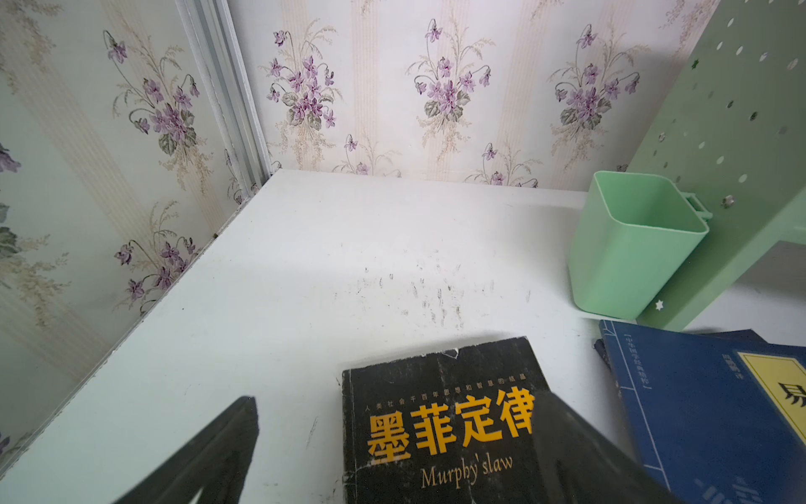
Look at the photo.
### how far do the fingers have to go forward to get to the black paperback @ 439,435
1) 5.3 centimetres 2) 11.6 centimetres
1) 5.3 centimetres

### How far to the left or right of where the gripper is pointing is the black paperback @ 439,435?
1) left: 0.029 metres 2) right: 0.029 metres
2) right: 0.029 metres

